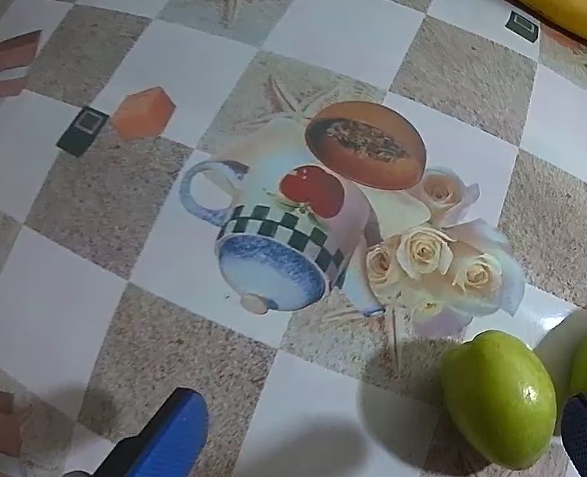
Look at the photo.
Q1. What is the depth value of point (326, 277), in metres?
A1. 0.161 metres

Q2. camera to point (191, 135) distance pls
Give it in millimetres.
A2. 180 millimetres

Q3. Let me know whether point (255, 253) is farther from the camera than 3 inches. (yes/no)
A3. Yes

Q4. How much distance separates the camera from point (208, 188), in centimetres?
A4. 17.2 centimetres

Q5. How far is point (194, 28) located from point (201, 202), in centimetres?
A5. 9.8 centimetres

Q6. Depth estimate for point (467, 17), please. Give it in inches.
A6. 7.9 inches

